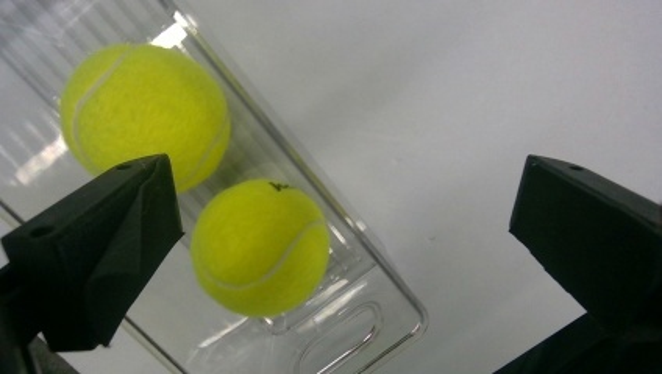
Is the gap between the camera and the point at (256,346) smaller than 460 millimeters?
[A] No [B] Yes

B

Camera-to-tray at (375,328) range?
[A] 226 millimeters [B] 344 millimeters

A

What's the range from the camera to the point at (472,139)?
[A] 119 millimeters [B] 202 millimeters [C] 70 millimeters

B

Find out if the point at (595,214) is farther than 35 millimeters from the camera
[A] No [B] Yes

B

